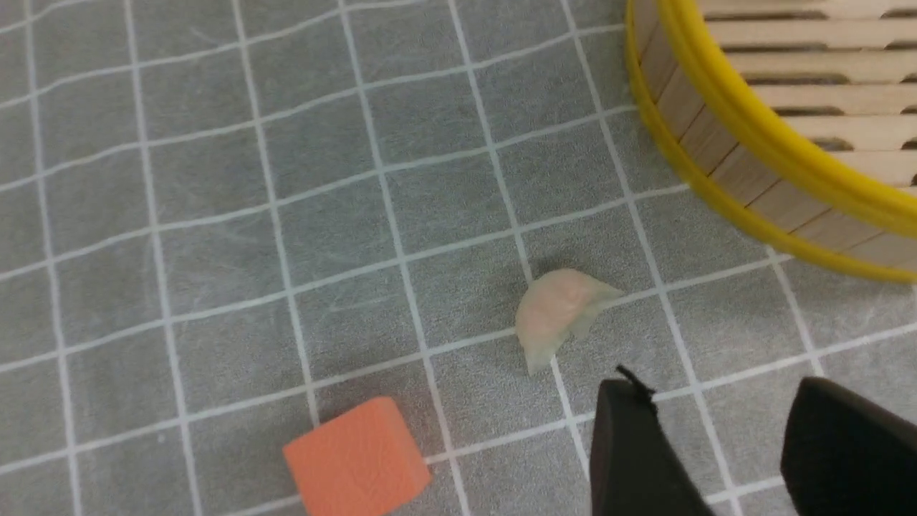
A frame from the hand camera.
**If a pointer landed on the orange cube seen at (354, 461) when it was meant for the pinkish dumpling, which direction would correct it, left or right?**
Right

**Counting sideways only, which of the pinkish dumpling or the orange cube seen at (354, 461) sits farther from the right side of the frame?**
The orange cube

